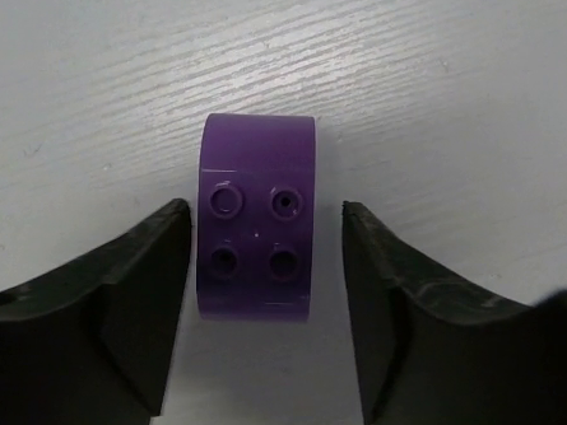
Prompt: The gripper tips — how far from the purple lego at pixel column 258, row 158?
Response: 2.2 cm.

